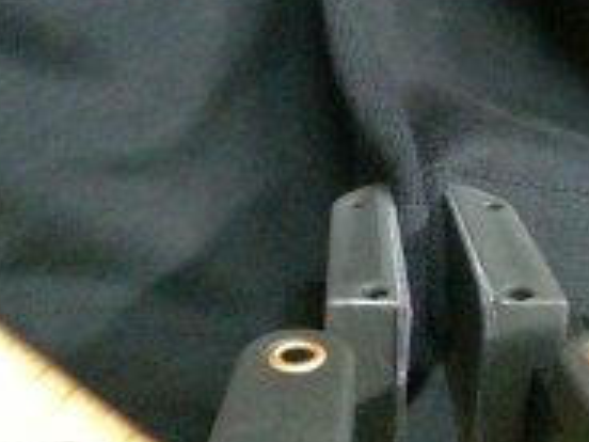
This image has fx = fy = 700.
[request] Is the camera closer to the point at 555,27 than to the point at 30,328?
[reply] no
[request] Kindly provide the distance between the point at 30,328 and the point at 328,104. [inches]
[reply] 3.3 in
[request] Between the point at 580,11 and the point at 148,180, which is further from where the shot was taken?
[reply] the point at 580,11
[request] What's the depth to the point at 267,270? [inches]
[reply] 4.5 in
[request] what depth is the point at 328,104 at
[inches]
[reply] 6.1 in
[request] distance the point at 97,152 and the point at 267,270
[inches]
[reply] 1.3 in
[request] Could you tell me how far apart the point at 148,180 and the point at 555,27 really are? [inches]
[reply] 6.6 in
[request] distance from camera to the point at 97,152? [inches]
[reply] 4.1 in
